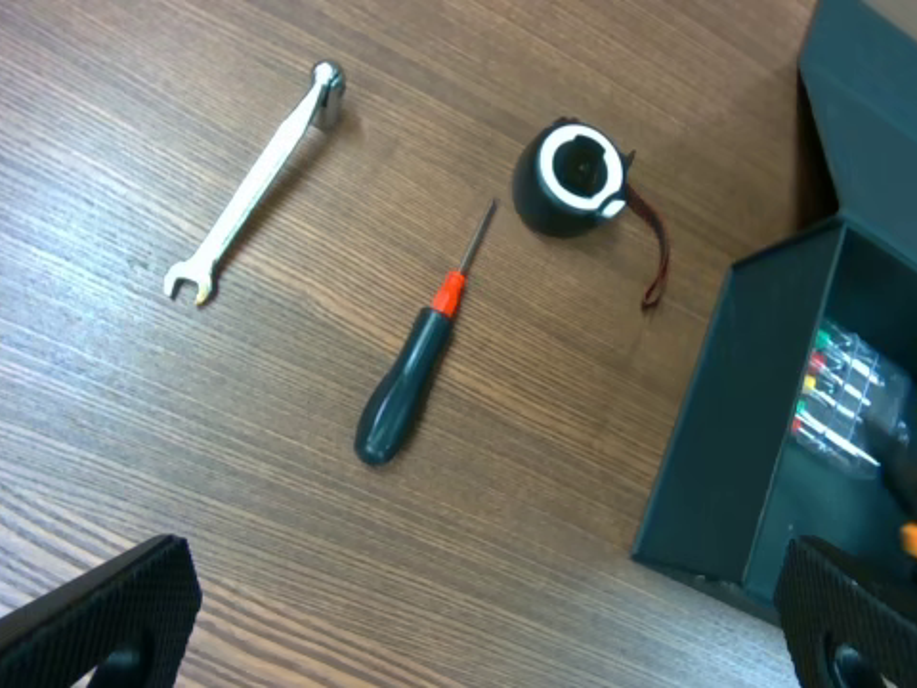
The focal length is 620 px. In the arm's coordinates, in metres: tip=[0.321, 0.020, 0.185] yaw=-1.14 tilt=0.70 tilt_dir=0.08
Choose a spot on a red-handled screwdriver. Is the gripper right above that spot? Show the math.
Red-handled screwdriver: at (396, 404)
Where the gripper would land: (365, 498)
Error right in the image ~ 0.011 m
Error up in the image ~ 0.042 m
Image right, in the arm's axes = (cos(yaw), sin(yaw)) = (cos(-1.14), sin(-1.14)) = (0.418, -0.909)
Image up, in the arm's axes = (-sin(yaw), cos(yaw)) = (0.909, 0.418)
Move = error right * image right + error up * image up = 0.011 * (0.418, -0.909) + 0.042 * (0.909, 0.418) = (0.043, 0.008) m
Goal = tip + move = (0.321, 0.020) + (0.043, 0.008) = (0.364, 0.028) m
Distance to move = sqrt(0.043**2 + 0.008**2) = 0.044 m
Lined up (within 0.02 m)? 0.044 >= 0.02, so no
